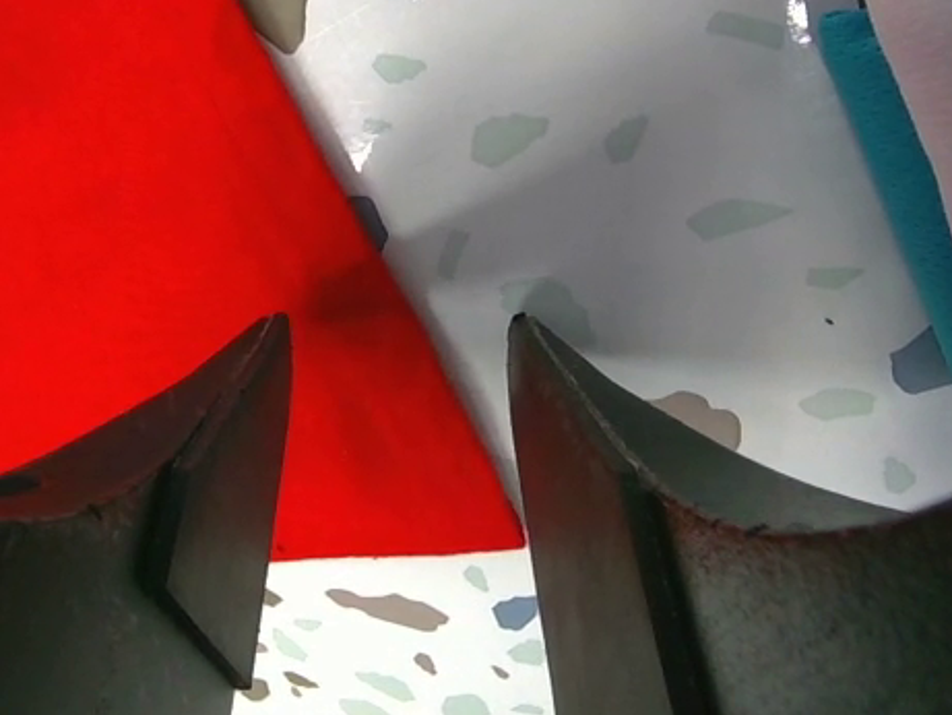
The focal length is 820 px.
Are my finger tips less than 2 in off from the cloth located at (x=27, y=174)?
No
